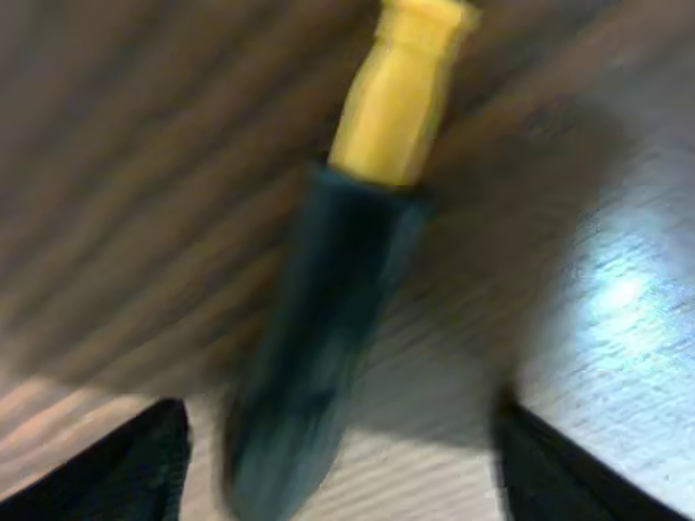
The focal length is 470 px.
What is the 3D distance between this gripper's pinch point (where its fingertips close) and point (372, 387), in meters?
0.010

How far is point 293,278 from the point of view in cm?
7.8

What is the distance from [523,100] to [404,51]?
0.066ft

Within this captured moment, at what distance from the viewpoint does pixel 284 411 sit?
84 mm

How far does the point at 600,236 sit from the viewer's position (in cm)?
7.8

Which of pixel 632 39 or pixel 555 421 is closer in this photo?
pixel 632 39

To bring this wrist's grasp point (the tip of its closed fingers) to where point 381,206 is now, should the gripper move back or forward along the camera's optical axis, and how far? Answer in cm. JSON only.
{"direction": "back", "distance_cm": 2.5}

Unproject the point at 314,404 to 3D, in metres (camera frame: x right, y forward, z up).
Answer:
(-0.006, 0.084, -0.026)

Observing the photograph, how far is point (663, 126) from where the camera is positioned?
0.070 metres

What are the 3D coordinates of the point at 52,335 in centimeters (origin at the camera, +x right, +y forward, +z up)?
(-6.8, 10.8, -1.7)

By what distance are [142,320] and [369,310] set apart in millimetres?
53

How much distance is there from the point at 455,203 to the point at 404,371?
0.037 m

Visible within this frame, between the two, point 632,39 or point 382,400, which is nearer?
point 632,39

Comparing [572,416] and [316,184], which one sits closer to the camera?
[316,184]

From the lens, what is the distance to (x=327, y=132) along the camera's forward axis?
0.078 metres

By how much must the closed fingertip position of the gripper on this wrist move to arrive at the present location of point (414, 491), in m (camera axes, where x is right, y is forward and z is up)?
(0.017, 0.014, -0.020)

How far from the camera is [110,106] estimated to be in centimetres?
8.3

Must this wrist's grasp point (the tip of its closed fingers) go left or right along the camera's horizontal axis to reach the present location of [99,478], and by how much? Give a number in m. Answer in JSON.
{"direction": "left", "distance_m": 0.033}

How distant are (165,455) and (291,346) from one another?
30 mm

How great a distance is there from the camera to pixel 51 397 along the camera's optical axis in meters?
0.116

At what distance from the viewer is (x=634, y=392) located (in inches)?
3.51

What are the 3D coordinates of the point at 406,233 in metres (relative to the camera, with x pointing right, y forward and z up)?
(0.009, 0.074, 0.004)

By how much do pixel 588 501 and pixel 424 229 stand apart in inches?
1.83

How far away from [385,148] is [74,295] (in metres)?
0.077

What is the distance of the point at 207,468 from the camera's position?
0.117m
